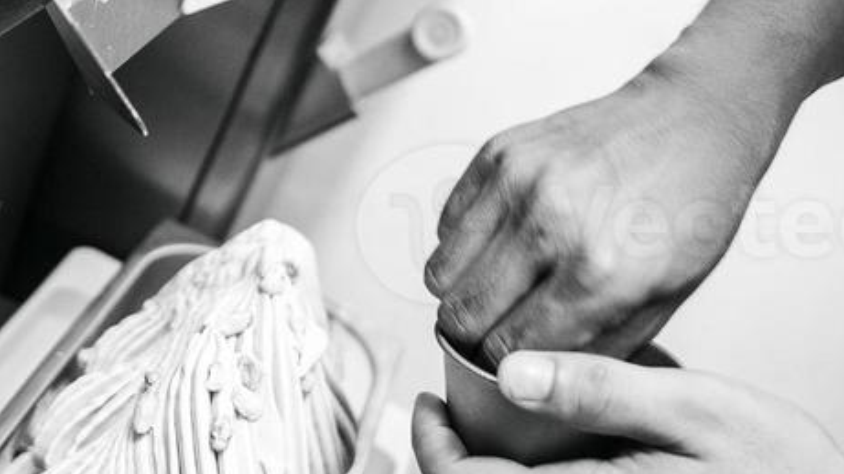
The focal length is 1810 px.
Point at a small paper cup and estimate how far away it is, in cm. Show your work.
Location: (517, 421)
Opposite edges: (445, 403), (619, 440)
Size in pixels = √((619 − 445)² + (440 − 403)²) = 178 px
Physical size ≈ 7.4 cm
Distance from the camera = focal length × physical size ÷ size in pixels = 1810 × 7.4 ÷ 178 = 75.2 cm
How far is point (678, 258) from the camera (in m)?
0.733
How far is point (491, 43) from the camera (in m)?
1.465
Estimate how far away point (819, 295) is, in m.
1.459
